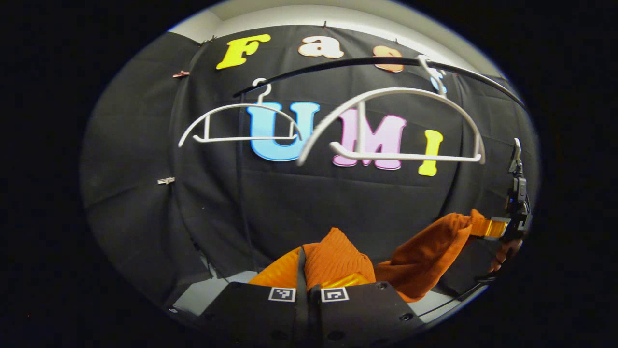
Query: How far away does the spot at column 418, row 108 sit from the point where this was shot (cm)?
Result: 55.2 cm
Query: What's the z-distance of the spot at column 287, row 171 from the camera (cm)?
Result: 65.9 cm
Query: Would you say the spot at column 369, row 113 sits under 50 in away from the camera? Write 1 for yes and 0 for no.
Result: 1
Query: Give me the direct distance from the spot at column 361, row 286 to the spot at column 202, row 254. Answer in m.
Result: 1.184 m
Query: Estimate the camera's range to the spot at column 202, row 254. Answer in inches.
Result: 30.1 in
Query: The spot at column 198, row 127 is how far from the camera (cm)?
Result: 59.5 cm
